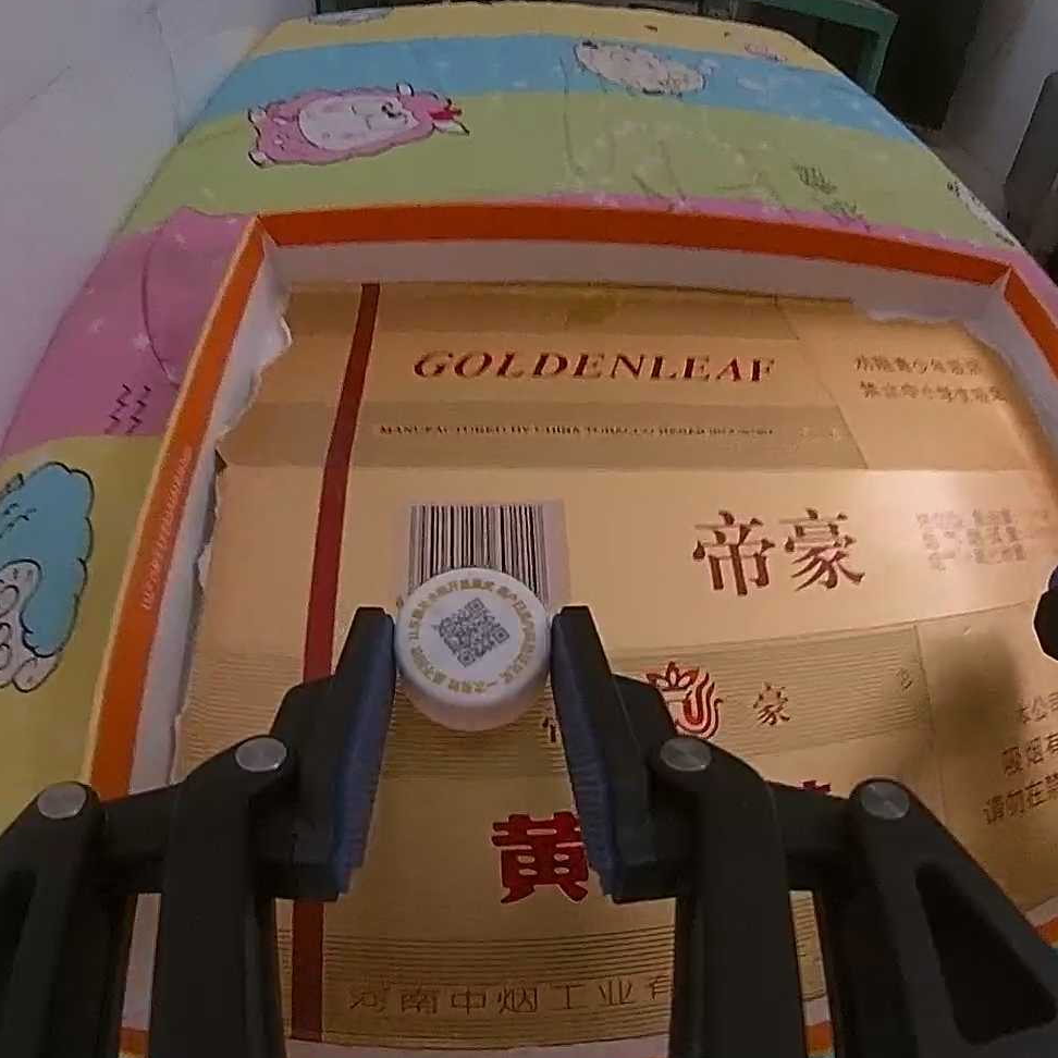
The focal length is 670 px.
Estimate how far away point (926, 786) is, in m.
0.12
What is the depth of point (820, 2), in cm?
67.1
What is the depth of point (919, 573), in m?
0.15
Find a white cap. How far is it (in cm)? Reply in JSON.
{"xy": [474, 635], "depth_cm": 11.8}
